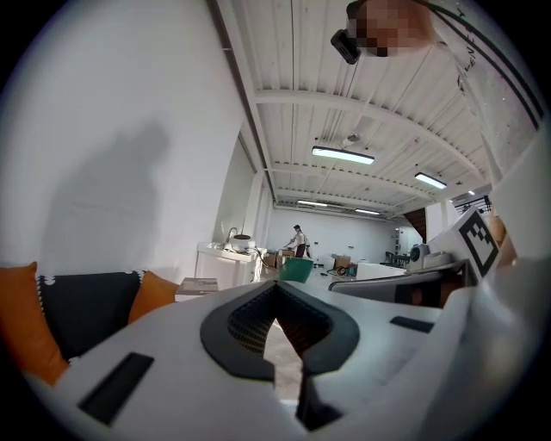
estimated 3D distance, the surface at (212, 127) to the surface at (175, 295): 132cm
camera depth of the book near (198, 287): 43cm
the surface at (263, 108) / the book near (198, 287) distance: 237cm
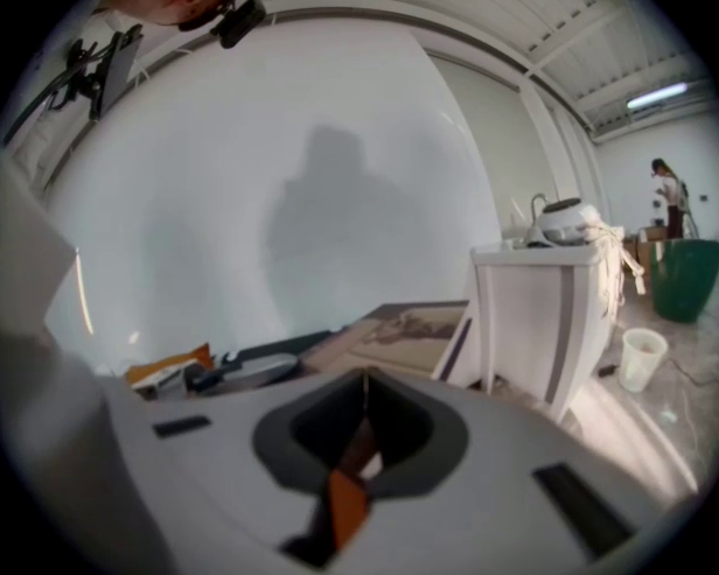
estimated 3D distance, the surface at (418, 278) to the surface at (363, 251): 24cm
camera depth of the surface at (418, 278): 67cm
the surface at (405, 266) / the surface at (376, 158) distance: 45cm
